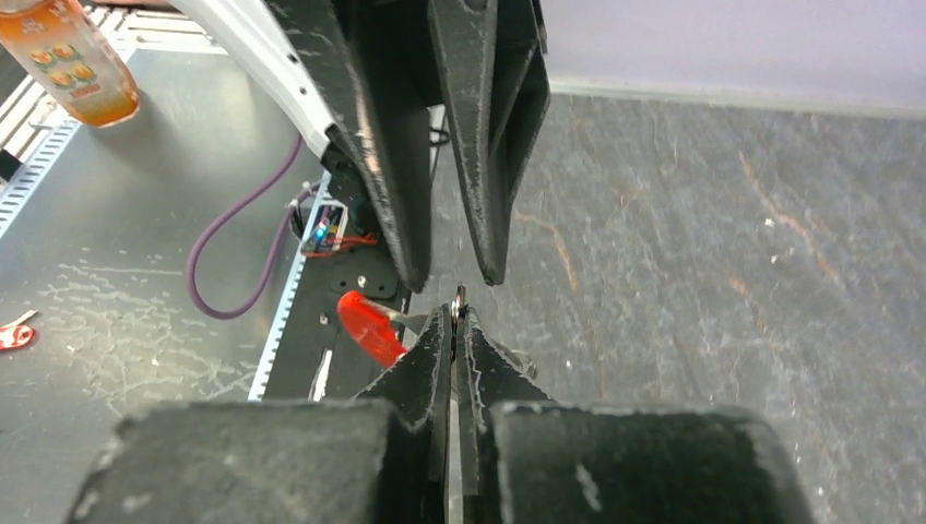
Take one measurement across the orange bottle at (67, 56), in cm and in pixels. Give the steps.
Physical size ≈ 8.7 cm
Edges: (40, 83), (97, 28)
Size in pixels = sqrt((97 - 40)^2 + (83 - 28)^2) = 79 px
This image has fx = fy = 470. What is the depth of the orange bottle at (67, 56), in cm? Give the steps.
Depth = focal length * physical size / size in pixels = 470 * 8.7 / 79 = 51.8 cm
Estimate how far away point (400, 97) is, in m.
0.157
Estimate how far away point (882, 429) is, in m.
0.412
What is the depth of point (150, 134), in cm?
59.4
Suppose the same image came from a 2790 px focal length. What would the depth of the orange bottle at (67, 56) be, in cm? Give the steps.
Depth = focal length * physical size / size in pixels = 2790 * 8.7 / 79 = 307.3 cm
